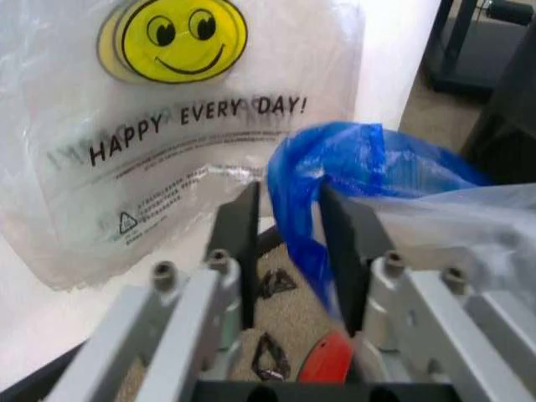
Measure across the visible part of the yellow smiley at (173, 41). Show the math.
Real span ~ 12.2 cm
Opposite edges: (99, 41), (245, 41)
Span in the image = 245 - 99 = 146 px
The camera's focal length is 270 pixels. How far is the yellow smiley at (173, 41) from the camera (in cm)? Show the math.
Depth = focal length * real span / span in the image = 270 * 12.2 / 146 = 22.6 cm
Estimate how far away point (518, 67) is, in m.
0.560
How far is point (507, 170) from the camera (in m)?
0.590
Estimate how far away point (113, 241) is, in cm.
28.8
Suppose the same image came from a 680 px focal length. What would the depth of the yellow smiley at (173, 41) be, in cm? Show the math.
Depth = focal length * real span / span in the image = 680 * 12.2 / 146 = 56.8 cm
